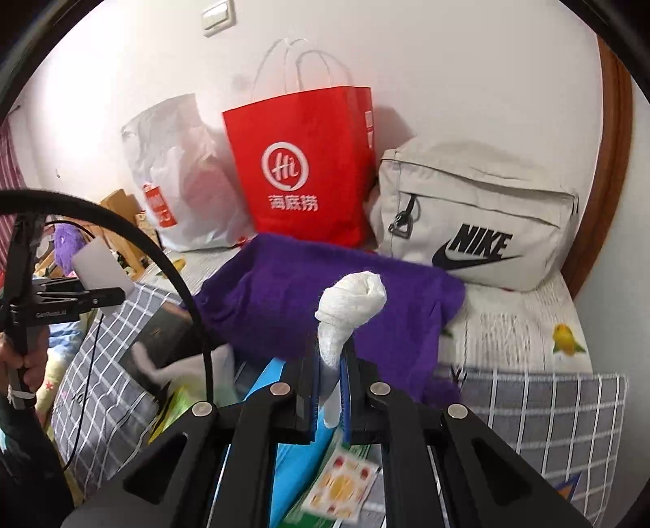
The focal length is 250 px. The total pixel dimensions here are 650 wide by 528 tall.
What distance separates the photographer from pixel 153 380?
200 mm

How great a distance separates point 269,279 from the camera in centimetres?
39.9

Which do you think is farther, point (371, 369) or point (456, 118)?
point (456, 118)

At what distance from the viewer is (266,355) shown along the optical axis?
26.5 centimetres

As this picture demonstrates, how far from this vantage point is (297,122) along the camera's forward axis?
0.311 m

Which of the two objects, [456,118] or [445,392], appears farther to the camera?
[456,118]

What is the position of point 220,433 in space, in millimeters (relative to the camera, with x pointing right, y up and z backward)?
(-34, -49, -60)

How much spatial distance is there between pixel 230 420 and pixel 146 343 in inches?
10.95

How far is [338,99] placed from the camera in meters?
0.273

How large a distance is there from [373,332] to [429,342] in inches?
3.01

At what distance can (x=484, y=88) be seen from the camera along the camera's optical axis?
0.889 ft

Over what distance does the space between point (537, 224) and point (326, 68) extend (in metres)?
0.432

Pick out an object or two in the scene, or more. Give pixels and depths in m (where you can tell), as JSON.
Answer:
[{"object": "purple towel", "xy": [284, 291], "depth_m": 0.377}, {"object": "beige bag", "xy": [479, 215], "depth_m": 0.289}, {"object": "rolled white sock", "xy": [349, 311], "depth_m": 0.097}, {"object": "checked blanket", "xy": [549, 423]}]

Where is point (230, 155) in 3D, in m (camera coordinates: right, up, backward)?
(-0.232, 0.278, -0.495)

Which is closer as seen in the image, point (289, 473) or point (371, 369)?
point (371, 369)

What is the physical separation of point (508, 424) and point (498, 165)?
13.46 inches

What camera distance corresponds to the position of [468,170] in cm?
28.3

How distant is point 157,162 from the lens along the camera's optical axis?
34.5cm
